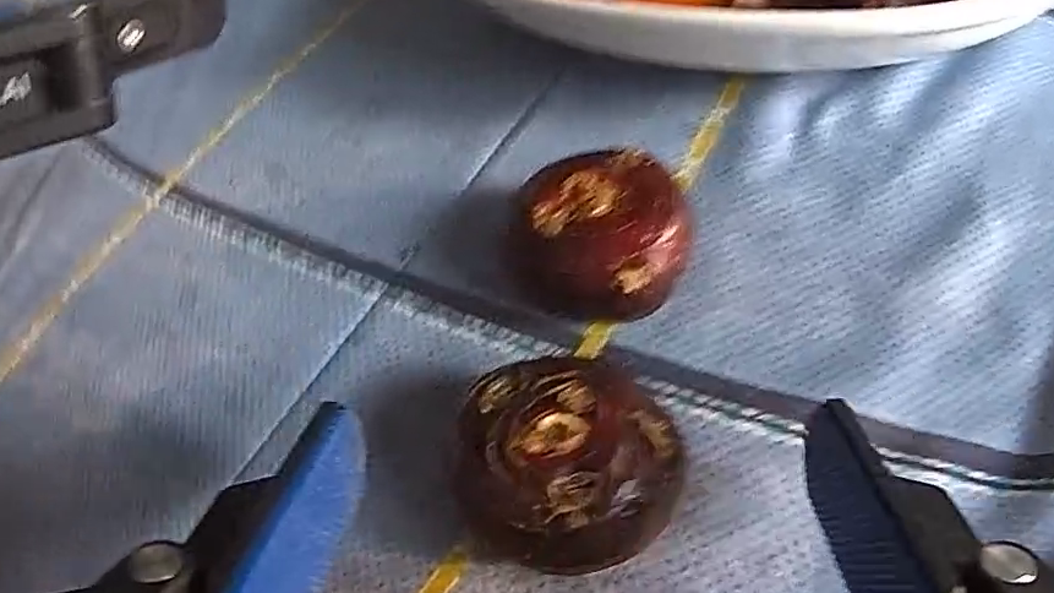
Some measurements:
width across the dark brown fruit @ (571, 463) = 0.038 meters
